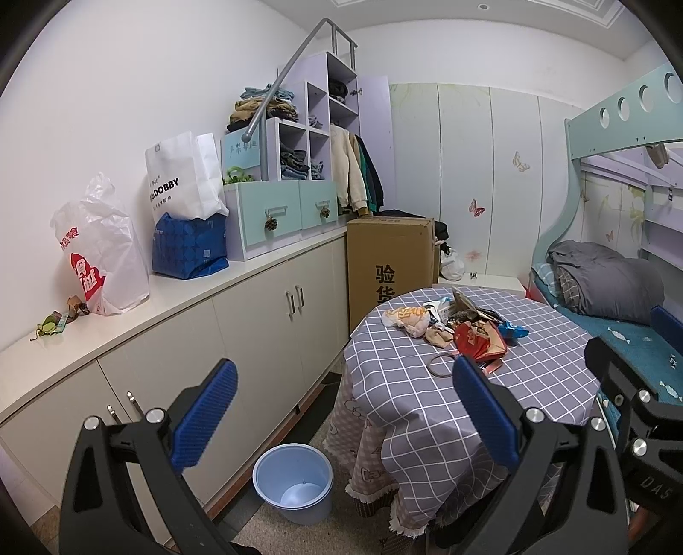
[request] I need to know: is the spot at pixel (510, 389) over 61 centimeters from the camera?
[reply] No.
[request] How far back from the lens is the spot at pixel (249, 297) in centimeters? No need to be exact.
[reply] About 82 centimeters.
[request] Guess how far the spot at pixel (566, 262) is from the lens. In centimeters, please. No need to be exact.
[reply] About 120 centimeters.
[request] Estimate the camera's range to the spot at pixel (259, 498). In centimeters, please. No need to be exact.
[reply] About 72 centimeters.
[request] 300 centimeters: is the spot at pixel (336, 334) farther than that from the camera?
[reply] No.
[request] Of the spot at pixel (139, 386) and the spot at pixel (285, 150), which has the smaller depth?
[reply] The spot at pixel (139, 386).
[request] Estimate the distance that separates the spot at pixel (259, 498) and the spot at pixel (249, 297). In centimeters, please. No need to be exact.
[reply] About 79 centimeters.
